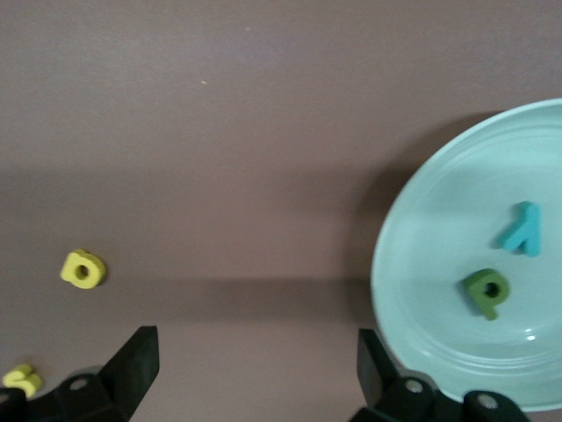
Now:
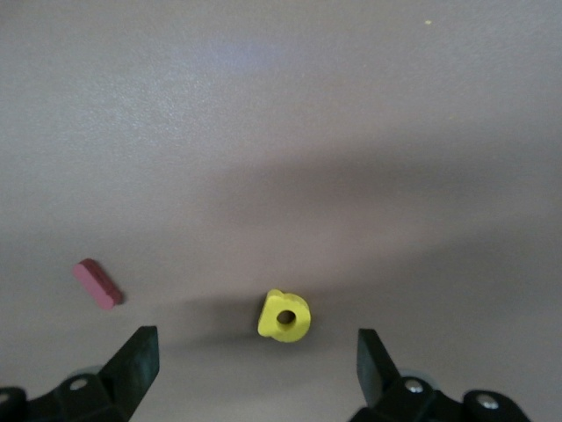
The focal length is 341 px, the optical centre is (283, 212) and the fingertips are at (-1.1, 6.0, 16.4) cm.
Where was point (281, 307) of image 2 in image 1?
[78, 262]
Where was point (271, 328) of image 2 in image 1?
[71, 276]
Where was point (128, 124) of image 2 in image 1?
out of view
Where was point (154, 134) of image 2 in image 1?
out of view
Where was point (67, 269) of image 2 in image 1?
out of view
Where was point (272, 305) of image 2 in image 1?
[72, 260]
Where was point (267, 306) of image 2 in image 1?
[68, 260]
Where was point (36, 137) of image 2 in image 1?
out of view
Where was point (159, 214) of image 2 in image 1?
out of view
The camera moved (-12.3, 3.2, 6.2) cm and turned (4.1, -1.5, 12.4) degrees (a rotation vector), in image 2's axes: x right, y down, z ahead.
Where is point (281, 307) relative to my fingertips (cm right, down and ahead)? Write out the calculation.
In image 1: (78, 262)
Lens distortion: small
Without the rotation = (78, 262) rotated by (-4.1, 1.5, -12.4) degrees = (105, 328)
Parallax in x = 105 - 281 = -176 px
Pixels from centre = 105 - 283 = -178 px
Depth = (focal length · move right - pixels from centre · move ahead) / parallax = (341 · (-12.3) - (-178) · 6.2) / (-176) = (-4194.3 - (-1103.6)) / (-176) = -3090.7 / (-176) = 17.6 cm
Right of the camera = (x - centre x) · depth / focal length = (281 - 283) · 17.6 / 341 = -0.1 cm
Down from the camera = (y - centre y) · depth / focal length = (307 - 212) · 17.6 / 341 = 4.9 cm
From the fingertips = (right, down, depth) - fingertips = (-0.1, 4.9, 17.6) - (-1.1, 6.0, 16.4) = (1.0, -1.1, 1.2) cm
Would closing now pinch that exact spot? maybe
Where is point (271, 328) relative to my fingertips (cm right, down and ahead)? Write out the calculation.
In image 1: (71, 276)
Lens distortion: small
Without the rotation = (71, 276) rotated by (-4.1, 1.5, -12.4) degrees = (100, 344)
Parallax in x = 100 - 271 = -171 px
Pixels from centre = 100 - 283 = -183 px
Depth = (focal length · move right - pixels from centre · move ahead) / parallax = (341 · (-12.3) - (-183) · 6.2) / (-171) = (-4194.3 - (-1134.6)) / (-171) = -3059.7 / (-171) = 17.9 cm
Right of the camera = (x - centre x) · depth / focal length = (271 - 283) · 17.9 / 341 = -0.6 cm
Down from the camera = (y - centre y) · depth / focal length = (328 - 212) · 17.9 / 341 = 6.1 cm
From the fingertips = (right, down, depth) - fingertips = (-0.6, 6.1, 17.9) - (-1.1, 6.0, 16.4) = (0.5, 0.1, 1.5) cm
Would closing now pinch that exact spot? maybe
